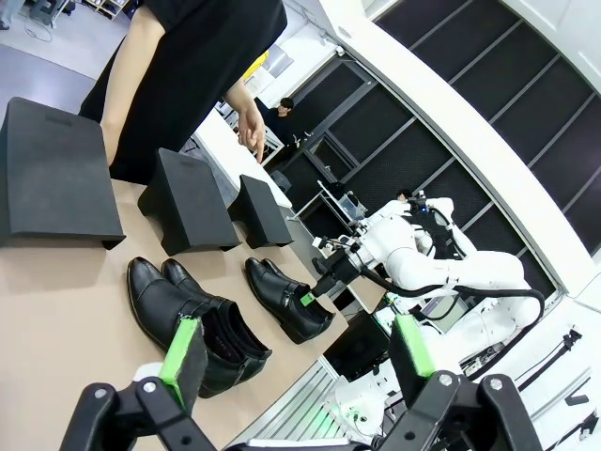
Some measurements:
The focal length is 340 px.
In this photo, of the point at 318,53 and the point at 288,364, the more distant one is the point at 318,53.
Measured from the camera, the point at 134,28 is 58.1 cm away.
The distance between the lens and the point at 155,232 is 70.3 cm.
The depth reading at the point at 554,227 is 336.2 cm.
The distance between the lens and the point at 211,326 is 50.9 cm.
